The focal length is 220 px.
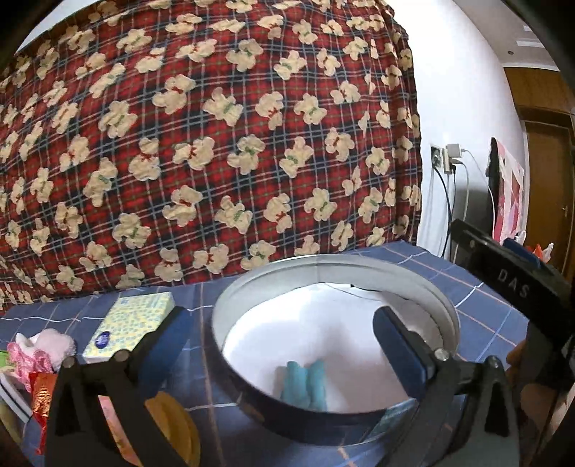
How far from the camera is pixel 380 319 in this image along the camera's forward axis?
99 mm

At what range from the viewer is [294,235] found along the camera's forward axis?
0.474 m

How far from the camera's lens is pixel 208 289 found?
385mm

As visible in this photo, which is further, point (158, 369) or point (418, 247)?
point (418, 247)

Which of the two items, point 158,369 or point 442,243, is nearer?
point 158,369

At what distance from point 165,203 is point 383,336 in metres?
0.382

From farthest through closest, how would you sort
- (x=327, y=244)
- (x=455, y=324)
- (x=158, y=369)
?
1. (x=327, y=244)
2. (x=455, y=324)
3. (x=158, y=369)

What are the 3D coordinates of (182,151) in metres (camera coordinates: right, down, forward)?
(-0.172, -0.164, 0.331)

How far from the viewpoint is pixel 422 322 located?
227mm

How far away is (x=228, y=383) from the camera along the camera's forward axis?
19.1 cm

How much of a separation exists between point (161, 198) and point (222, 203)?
0.116 metres

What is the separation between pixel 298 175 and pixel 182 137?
0.242m

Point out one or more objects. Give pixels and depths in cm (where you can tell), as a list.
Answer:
- folded blue cloth (306, 384): 16.6 cm
- round yellow lid (173, 431)
- bear-print plaid blanket (216, 144): 35.2 cm
- tissue box (129, 325): 19.5 cm
- round tin (359, 266): 33.8 cm

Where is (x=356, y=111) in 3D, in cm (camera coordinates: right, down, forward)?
(17.3, -31.0, 41.6)

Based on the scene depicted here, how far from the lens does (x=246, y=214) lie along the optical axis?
16.70 inches

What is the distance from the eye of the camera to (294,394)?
15.3cm

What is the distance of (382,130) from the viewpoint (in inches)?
18.59

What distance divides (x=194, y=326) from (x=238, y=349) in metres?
0.087
